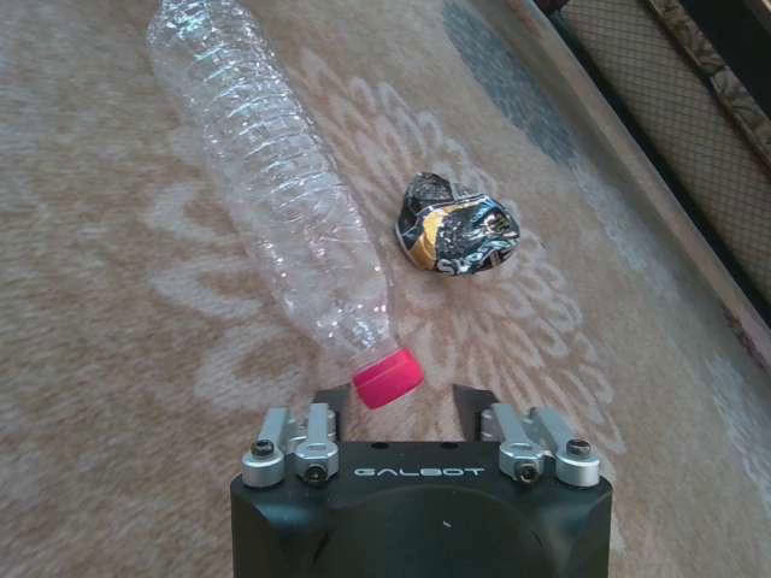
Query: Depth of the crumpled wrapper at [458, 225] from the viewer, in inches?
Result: 13.7 in.
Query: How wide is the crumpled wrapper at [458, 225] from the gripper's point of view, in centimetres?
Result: 8.6 cm.
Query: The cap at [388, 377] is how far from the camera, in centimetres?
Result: 20.2 cm.
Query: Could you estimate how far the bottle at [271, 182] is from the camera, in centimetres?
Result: 21.4 cm.
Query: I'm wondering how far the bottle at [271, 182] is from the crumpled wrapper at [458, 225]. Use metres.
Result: 0.172 m.
